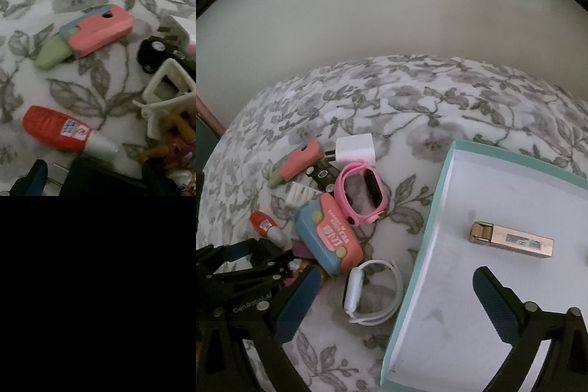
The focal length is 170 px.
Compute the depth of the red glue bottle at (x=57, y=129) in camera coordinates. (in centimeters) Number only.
11.4

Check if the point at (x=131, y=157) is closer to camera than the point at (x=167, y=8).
Yep.

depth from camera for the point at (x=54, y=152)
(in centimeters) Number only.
12.8

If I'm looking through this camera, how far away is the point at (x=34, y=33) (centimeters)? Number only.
17.0

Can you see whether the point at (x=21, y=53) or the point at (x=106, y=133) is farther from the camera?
point at (x=21, y=53)

